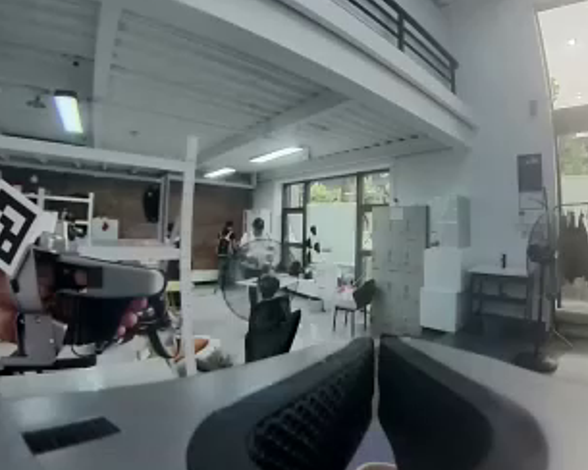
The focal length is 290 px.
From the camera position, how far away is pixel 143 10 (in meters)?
1.327

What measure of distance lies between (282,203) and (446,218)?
3.386 m

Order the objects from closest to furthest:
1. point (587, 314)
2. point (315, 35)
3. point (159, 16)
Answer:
1. point (159, 16)
2. point (315, 35)
3. point (587, 314)

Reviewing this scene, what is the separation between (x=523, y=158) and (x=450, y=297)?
6.249 feet

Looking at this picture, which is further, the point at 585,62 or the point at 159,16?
the point at 585,62

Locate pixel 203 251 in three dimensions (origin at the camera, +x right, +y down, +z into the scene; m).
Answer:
(-1.844, 0.348, 6.141)

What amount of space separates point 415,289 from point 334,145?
2.501 metres

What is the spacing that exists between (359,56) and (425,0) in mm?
2419

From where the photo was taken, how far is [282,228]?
5.803 meters

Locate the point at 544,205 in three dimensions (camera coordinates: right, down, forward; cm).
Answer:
(273.5, -25.2, 242.5)

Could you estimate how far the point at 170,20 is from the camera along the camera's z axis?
1419 millimetres

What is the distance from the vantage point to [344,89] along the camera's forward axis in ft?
6.883

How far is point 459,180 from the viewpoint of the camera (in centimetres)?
329.5

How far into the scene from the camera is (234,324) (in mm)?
4268

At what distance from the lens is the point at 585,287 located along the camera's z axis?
228.2 centimetres

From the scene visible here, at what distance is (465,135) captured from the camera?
2.986 m

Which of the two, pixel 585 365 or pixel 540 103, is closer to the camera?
pixel 585 365

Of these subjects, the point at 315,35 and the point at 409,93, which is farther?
the point at 409,93

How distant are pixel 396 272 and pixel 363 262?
1158 millimetres

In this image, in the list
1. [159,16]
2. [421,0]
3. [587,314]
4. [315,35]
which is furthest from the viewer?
[421,0]

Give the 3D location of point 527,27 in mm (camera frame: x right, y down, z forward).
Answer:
(2867, -2674, 2332)

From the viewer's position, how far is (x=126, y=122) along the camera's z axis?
3.782 m

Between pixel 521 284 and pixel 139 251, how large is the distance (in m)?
3.508
